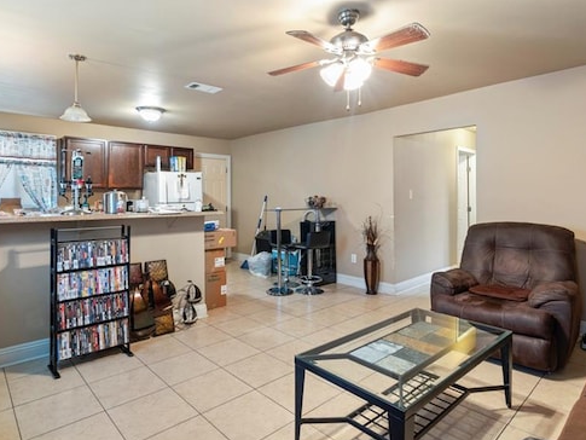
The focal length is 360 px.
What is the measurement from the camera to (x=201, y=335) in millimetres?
3286

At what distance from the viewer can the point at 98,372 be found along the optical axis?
2.57 m

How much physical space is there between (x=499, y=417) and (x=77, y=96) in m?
4.76

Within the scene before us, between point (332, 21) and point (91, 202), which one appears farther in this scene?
point (91, 202)

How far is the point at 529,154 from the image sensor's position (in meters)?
3.75

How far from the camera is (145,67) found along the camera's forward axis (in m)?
3.13

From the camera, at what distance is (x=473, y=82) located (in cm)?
380

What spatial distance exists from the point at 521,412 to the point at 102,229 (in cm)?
328

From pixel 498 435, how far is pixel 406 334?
0.65 m

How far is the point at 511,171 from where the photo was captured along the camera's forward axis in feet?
12.7

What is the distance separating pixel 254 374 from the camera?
8.49 ft

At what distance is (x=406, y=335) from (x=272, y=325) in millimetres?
1597

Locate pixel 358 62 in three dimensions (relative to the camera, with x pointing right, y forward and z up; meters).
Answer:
(0.44, 2.48, 1.07)

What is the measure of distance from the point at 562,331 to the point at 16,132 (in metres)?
6.29

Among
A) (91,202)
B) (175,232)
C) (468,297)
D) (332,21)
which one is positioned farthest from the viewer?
(91,202)

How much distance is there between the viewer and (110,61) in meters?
2.98

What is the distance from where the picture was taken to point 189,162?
646 cm

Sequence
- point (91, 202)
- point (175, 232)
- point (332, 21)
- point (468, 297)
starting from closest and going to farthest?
point (332, 21), point (468, 297), point (175, 232), point (91, 202)

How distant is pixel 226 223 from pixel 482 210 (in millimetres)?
4674

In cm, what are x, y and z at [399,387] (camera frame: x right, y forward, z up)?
(46, 160, -72)

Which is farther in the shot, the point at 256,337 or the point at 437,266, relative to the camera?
the point at 437,266

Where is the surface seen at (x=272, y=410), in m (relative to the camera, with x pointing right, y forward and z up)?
(-0.13, 2.16, -1.13)

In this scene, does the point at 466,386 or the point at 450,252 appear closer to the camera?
the point at 466,386
